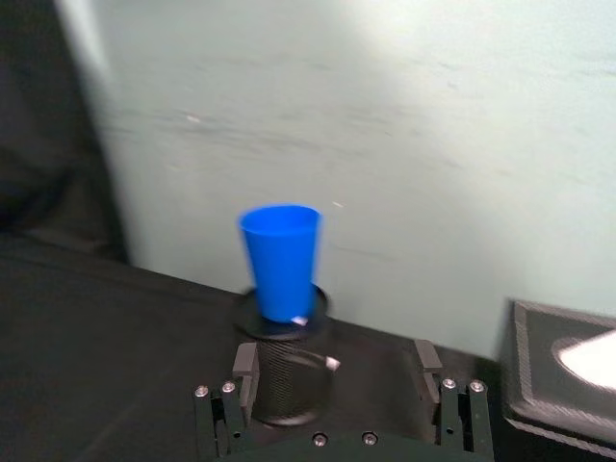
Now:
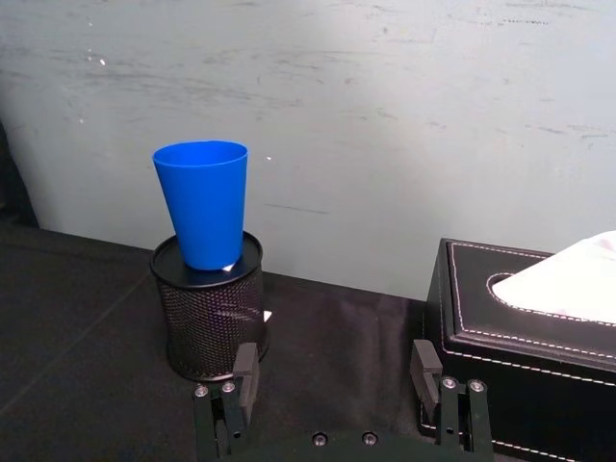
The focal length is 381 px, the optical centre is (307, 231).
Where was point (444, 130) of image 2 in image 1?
[514, 179]
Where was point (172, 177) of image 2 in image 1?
[256, 241]
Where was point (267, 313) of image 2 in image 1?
[333, 361]
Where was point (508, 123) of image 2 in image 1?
[585, 173]
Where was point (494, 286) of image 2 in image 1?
[561, 353]
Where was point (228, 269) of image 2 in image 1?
[299, 321]
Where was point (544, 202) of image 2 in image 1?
out of view
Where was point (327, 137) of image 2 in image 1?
[394, 185]
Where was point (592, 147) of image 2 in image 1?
out of view
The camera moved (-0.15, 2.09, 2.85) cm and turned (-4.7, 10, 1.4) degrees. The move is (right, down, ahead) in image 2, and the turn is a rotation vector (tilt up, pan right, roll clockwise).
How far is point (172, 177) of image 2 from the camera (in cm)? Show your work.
In image 1: (256, 241)
Lens distortion: small
Corrected for the turn = (256, 241) rotated by (4.7, -10, -1.4) degrees = (186, 212)
Parallax in y = 212 - 177 = 35 px
Pixels from centre = 212 - 231 = -19 px
Depth = (focal length · move down - pixels from centre · move ahead) / parallax = (381 · 2.09 - (-19) · 2.85) / 35 = (796.29 - (-54.15)) / 35 = 850.44 / 35 = 24.3 cm
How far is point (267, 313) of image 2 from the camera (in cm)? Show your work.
In image 1: (333, 361)
Lens distortion: small
Corrected for the turn = (333, 361) rotated by (4.7, -10, -1.4) degrees = (269, 327)
Parallax in y = 327 - 313 = 14 px
Pixels from centre = 327 - 231 = 96 px
Depth = (focal length · move down - pixels from centre · move ahead) / parallax = (381 · 2.09 - 96 · 2.85) / 14 = (796.29 - 273.6) / 14 = 522.69 / 14 = 37.3 cm
